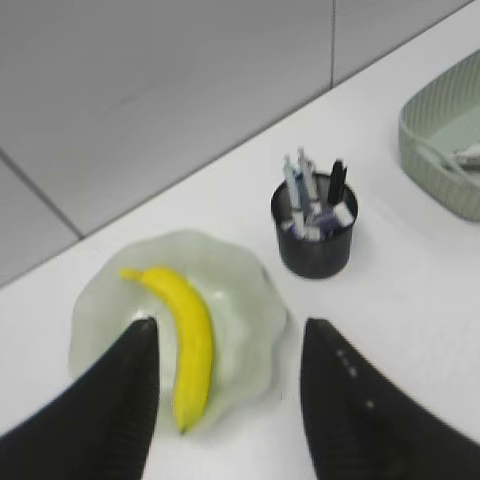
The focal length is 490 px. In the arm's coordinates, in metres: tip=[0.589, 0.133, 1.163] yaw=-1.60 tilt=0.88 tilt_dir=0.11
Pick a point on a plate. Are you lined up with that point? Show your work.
Plate: at (242, 300)
Where the gripper would land if lowered vertically: (288, 461)
Error right in the picture ~ -0.039 m
Error up in the picture ~ 0.152 m
Picture right, in the arm's axes = (cos(yaw), sin(yaw)) = (cos(-1.60), sin(-1.60)) = (-0.029, -1.000)
Picture up, in the arm's axes = (-sin(yaw), cos(yaw)) = (1.000, -0.029)
Move = error right * picture right + error up * picture up = -0.039 * (-0.029, -1.000) + 0.152 * (1.000, -0.029) = (0.153, 0.035) m
New position = tip + move = (0.589, 0.133) + (0.153, 0.035) = (0.742, 0.168) m
Length of the move = sqrt(0.153**2 + 0.035**2) = 0.157 m
Lined up (within 0.02 m)? 0.157 >= 0.02, so no
